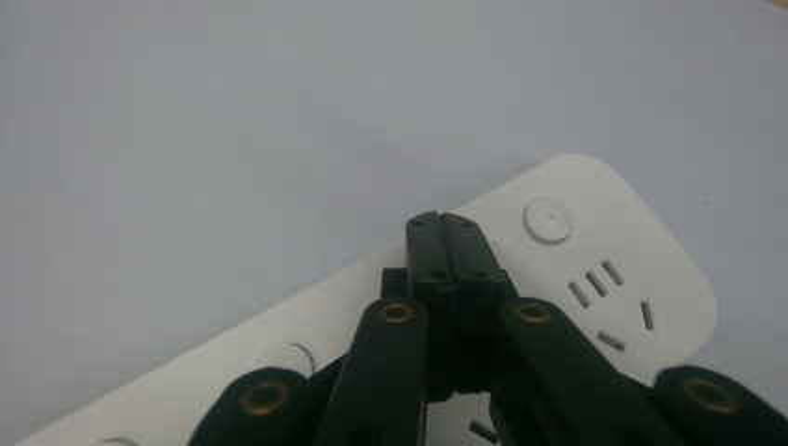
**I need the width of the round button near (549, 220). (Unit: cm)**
1.4 centimeters

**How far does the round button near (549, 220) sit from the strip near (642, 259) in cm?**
3.0 centimeters

